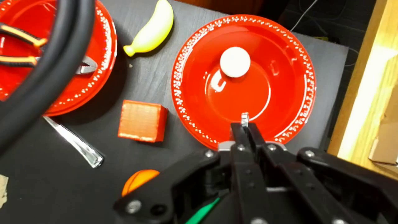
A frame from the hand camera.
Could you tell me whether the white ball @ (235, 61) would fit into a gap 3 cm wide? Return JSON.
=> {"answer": false}
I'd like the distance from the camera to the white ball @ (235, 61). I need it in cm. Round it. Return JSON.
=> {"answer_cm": 31}
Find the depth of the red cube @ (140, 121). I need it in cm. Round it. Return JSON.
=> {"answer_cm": 28}
